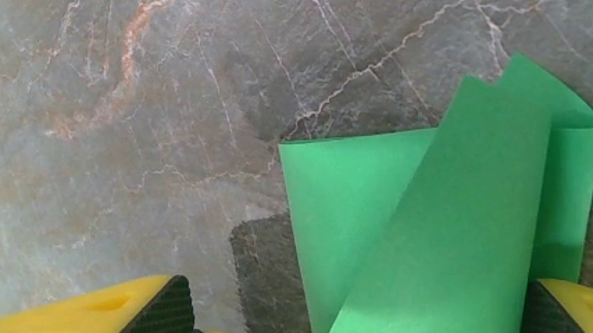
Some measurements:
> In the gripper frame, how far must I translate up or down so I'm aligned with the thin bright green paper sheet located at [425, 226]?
up by 1.7 cm
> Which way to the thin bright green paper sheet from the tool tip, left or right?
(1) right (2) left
(1)
